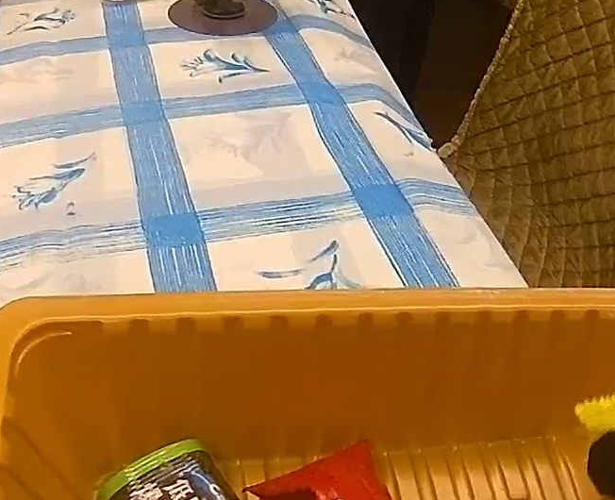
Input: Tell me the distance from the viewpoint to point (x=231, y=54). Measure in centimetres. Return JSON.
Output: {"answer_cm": 50.7}
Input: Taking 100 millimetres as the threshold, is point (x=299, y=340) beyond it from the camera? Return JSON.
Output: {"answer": true}
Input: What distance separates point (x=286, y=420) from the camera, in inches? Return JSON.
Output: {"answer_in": 10.2}
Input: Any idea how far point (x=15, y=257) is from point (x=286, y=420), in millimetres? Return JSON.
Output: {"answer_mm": 169}
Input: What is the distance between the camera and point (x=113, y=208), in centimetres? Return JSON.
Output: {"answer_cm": 36.6}
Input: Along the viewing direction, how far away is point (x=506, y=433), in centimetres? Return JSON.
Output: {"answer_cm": 28.2}
